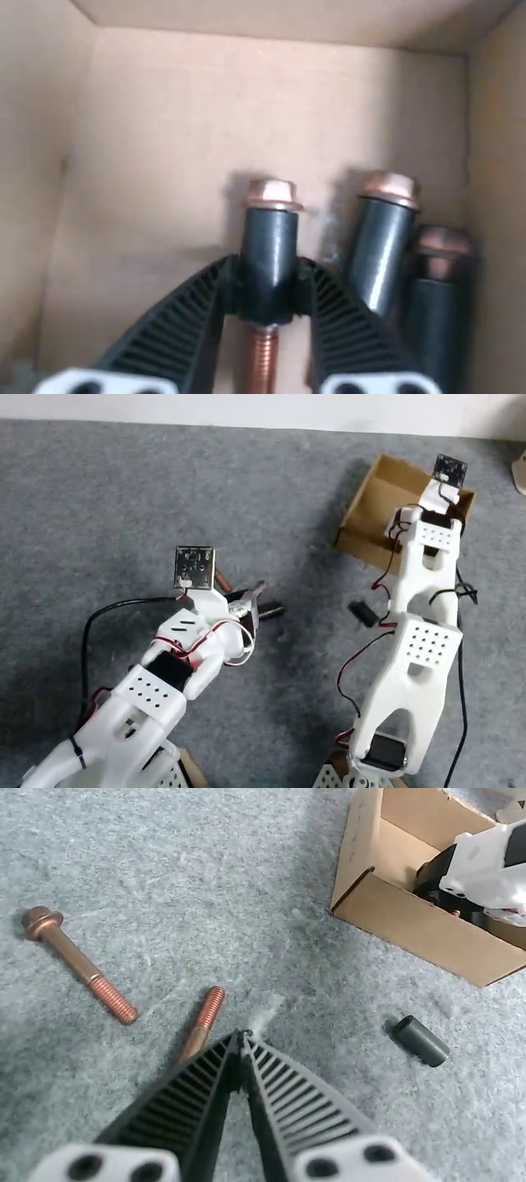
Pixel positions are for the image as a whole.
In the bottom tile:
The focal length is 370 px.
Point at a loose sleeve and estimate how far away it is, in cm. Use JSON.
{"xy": [422, 1040], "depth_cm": 24.3}
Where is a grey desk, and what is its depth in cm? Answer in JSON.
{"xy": [205, 870], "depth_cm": 25.6}
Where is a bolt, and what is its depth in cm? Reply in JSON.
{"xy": [202, 1022], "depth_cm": 19.8}
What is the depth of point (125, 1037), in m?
0.188
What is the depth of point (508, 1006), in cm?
31.2
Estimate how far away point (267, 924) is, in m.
0.256
